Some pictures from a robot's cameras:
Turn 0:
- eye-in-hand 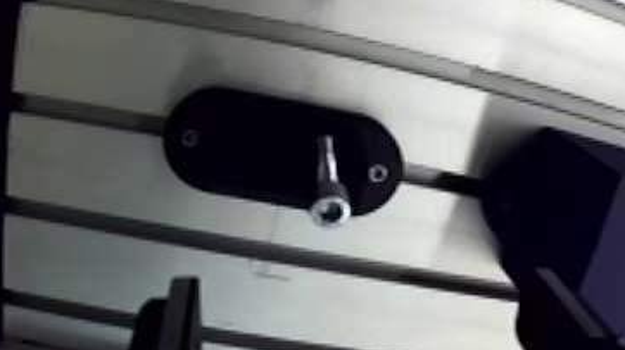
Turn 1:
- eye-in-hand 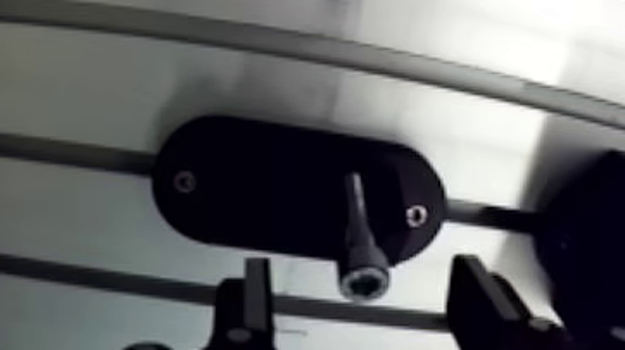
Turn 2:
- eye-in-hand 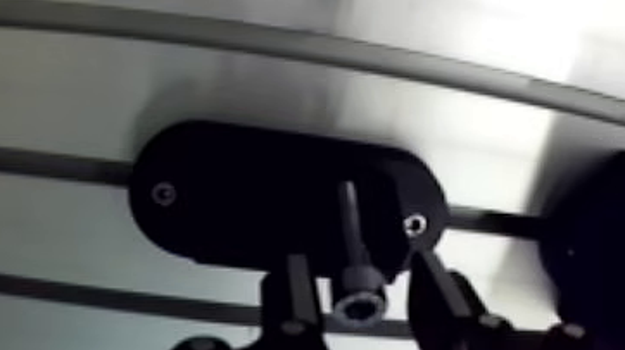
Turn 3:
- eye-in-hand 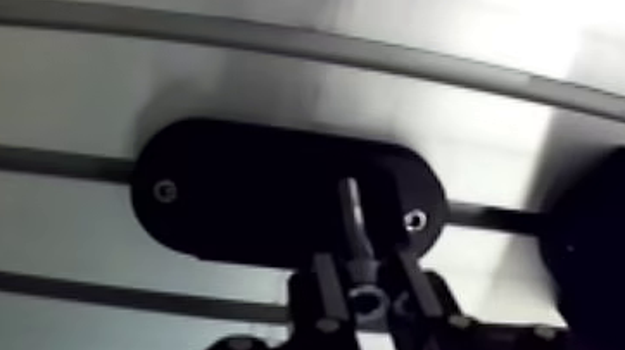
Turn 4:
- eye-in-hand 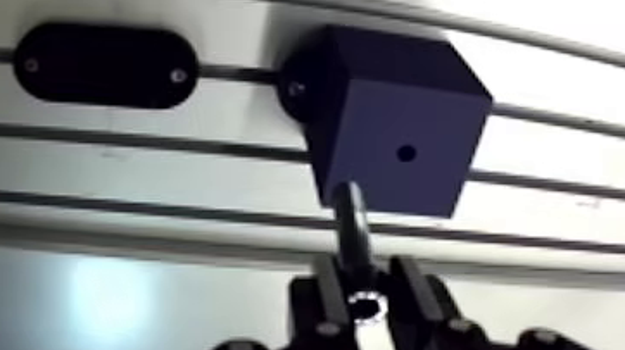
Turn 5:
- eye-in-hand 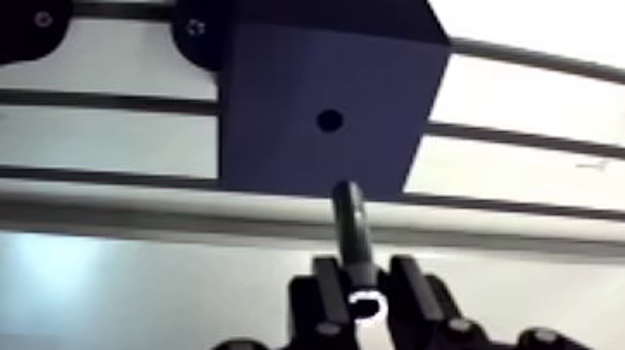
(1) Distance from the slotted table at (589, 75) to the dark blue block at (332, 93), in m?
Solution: Approximately 0.170m
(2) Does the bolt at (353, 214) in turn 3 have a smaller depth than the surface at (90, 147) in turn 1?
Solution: Yes
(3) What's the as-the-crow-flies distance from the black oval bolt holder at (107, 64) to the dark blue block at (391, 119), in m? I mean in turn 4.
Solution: Approximately 0.153m
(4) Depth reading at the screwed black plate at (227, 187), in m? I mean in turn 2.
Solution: Approximately 0.204m
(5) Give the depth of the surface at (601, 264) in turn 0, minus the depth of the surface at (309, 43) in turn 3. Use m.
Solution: 0.040m
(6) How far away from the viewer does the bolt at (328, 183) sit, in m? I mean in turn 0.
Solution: Approximately 0.252m
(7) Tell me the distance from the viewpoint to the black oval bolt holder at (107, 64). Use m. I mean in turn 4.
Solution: Approximately 0.342m
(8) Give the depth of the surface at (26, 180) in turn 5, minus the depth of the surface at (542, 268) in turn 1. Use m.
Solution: 0.080m
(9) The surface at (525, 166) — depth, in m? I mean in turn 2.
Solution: Approximately 0.226m
